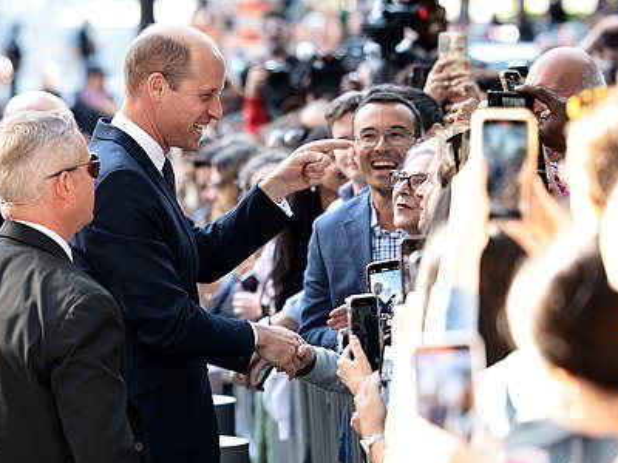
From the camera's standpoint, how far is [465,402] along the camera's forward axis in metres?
4.68

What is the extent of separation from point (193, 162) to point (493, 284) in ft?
39.8

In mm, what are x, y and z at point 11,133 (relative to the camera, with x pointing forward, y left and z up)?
(7553, 795, 262)

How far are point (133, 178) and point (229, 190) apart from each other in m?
5.89

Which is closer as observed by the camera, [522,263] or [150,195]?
[522,263]

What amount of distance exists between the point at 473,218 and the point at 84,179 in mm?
2782

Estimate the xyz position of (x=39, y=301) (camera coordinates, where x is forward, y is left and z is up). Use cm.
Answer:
(717, 68, -18)

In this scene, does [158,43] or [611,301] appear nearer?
[611,301]

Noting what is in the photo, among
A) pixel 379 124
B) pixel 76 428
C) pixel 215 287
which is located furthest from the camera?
pixel 215 287

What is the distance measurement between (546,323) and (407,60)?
426 inches

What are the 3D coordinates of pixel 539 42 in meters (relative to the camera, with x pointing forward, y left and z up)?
(36.84, -3.01, 2.47)

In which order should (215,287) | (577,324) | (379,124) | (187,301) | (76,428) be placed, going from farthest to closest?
(215,287) → (379,124) → (187,301) → (76,428) → (577,324)

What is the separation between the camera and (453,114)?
30.0 ft

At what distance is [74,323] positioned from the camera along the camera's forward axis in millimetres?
7101

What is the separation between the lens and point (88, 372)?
23.3ft

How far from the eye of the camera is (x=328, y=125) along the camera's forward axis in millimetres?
12804

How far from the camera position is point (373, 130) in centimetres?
1050

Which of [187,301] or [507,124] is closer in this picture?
[507,124]

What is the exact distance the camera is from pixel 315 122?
15.5 metres

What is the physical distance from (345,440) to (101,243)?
3.56 feet

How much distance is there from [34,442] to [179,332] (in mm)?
1519

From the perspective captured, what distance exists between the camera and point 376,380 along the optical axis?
6252mm

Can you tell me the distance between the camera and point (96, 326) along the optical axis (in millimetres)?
7135
